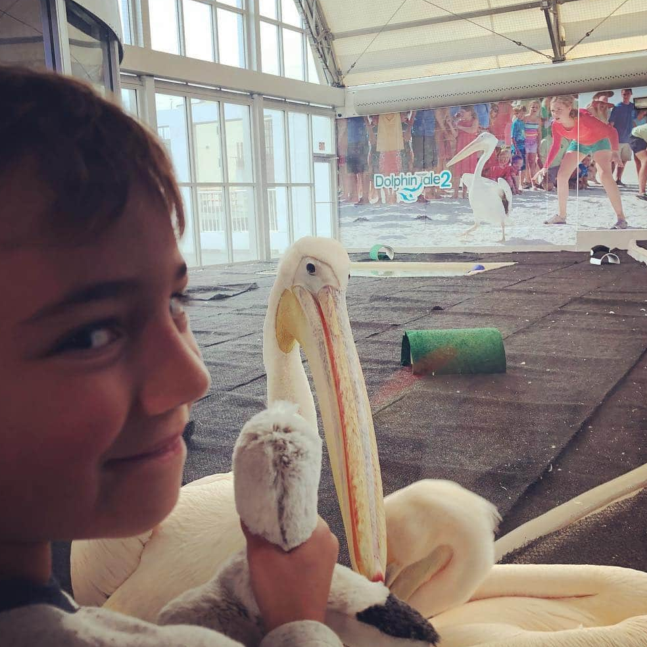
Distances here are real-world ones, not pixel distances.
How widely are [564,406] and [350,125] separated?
1089 centimetres

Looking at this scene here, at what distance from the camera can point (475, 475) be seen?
197 cm

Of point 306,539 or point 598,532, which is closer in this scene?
point 306,539

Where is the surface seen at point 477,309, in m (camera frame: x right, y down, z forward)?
(1.12, -0.10, 5.05)

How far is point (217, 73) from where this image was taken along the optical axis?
996 centimetres

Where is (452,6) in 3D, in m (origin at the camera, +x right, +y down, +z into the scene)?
(2.03, -5.01, 11.07)

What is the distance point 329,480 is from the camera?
179cm

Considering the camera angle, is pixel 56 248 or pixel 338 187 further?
pixel 338 187

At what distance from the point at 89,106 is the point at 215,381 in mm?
2864

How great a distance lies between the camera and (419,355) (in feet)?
10.3

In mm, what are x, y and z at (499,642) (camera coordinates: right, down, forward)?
(208, 376, 814)

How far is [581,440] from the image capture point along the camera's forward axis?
2.24 m

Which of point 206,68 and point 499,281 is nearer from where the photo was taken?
point 499,281

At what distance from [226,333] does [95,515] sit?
13.7ft

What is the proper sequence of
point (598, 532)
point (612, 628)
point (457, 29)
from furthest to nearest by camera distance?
point (457, 29) > point (598, 532) > point (612, 628)

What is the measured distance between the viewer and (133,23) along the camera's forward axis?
30.1 feet

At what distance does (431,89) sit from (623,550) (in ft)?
36.9

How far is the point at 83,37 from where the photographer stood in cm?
243

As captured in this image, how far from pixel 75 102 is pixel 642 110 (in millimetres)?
12044

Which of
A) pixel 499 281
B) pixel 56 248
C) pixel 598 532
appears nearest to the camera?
pixel 56 248

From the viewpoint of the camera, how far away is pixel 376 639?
0.62 metres

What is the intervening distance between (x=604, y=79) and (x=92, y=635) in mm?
11867

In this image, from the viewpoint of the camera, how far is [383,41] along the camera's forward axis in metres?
11.9
